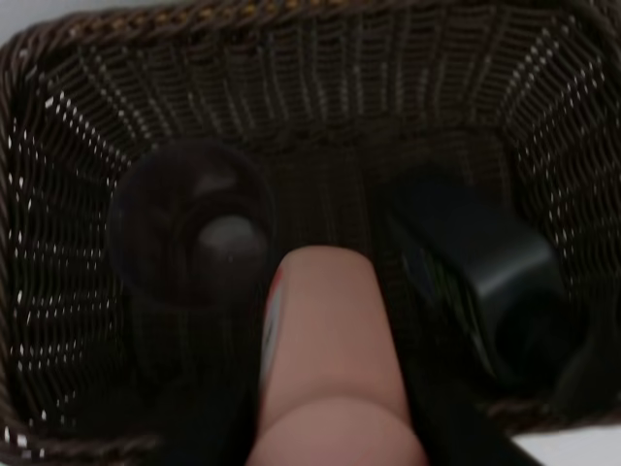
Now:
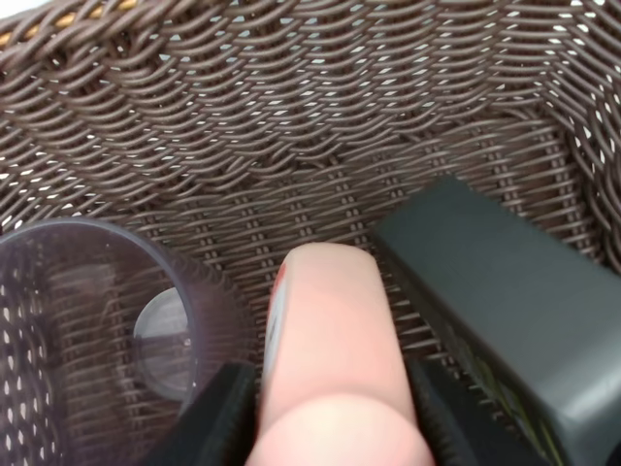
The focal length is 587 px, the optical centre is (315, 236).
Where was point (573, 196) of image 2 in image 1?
[511, 194]
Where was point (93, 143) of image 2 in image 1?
[191, 101]
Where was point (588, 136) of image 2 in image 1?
[527, 153]
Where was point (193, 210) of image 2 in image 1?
[249, 163]
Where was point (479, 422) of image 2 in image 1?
on the gripper
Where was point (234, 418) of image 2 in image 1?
on the gripper
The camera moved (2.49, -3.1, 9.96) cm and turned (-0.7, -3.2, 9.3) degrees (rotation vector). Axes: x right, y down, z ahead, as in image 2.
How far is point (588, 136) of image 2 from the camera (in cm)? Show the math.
Same point in image 1: (527, 153)
Lens distortion: small
Corrected for the turn = (527, 153) rotated by (0.7, 3.2, -9.3) degrees = (548, 107)
Disparity in x = 548 − 588 = -40 px
Pixels from centre = 548 − 315 = 233 px
Depth = (focal length × move right − pixels from centre × move ahead) ÷ disparity = (587 × 2.49 − 233 × 9.96) ÷ (-40) = (1461.63 − 2320.68) ÷ (-40) = -859.05 ÷ (-40) = 21.5 cm
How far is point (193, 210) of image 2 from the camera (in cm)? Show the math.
Same point in image 1: (249, 163)
Lens distortion: small
Corrected for the turn = (249, 163) rotated by (0.7, 3.2, -9.3) degrees = (270, 165)
Disparity in x = 270 − 193 = 77 px
Pixels from centre = 270 − 315 = -45 px
Depth = (focal length × move right − pixels from centre × move ahead) ÷ disparity = (587 × 2.49 − (-45) × 9.96) ÷ 77 = (1461.63 − (-448.2)) ÷ 77 = 1909.83 ÷ 77 = 24.8 cm
